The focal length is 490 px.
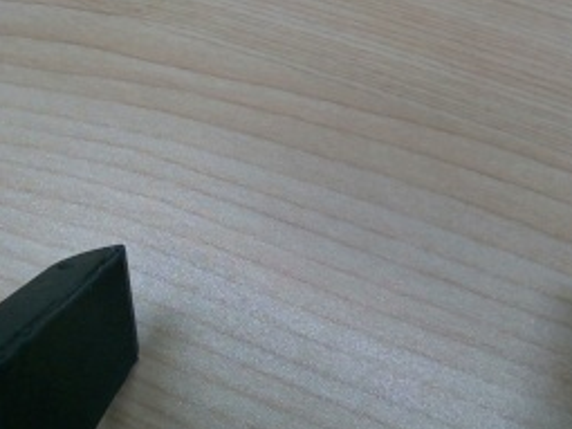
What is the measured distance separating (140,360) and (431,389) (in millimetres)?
57

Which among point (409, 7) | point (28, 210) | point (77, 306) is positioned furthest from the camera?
point (409, 7)

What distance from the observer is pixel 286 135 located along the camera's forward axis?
0.121 m

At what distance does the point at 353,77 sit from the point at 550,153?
5.3 centimetres

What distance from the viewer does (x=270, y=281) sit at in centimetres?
10.4

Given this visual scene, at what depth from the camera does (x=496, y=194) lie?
10.9 cm

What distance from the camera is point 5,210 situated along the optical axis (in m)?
0.117

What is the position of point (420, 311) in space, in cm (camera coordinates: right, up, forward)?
(2.8, -2.0, 9.8)

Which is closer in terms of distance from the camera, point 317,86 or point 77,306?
point 77,306

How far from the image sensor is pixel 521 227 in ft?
0.343

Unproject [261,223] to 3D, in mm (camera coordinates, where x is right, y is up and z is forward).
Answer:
(-5, -2, 110)

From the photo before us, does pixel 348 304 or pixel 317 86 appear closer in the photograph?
pixel 348 304

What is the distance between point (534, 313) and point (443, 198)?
3.2cm

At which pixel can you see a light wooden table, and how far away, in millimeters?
(335,131), 121 millimeters

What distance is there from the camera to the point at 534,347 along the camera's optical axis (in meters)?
0.092

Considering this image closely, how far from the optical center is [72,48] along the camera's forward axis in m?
0.141

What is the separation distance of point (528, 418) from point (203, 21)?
5.06 inches

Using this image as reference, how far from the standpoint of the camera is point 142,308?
0.339 ft
